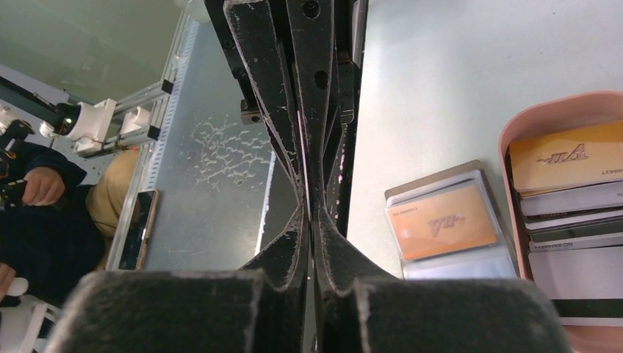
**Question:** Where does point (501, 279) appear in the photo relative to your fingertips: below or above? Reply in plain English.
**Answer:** In the photo, point (501, 279) is below the fingertips.

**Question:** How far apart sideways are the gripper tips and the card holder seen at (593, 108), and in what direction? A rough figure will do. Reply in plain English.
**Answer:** 23 centimeters right, roughly.

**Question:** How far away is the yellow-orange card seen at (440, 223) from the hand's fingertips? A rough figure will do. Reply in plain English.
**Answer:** About 20 centimeters.

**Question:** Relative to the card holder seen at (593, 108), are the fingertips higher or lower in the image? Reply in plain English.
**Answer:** The fingertips are lower in the image.

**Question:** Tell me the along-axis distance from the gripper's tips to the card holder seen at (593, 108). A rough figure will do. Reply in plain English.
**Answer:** The card holder seen at (593, 108) is 12 centimeters ahead.

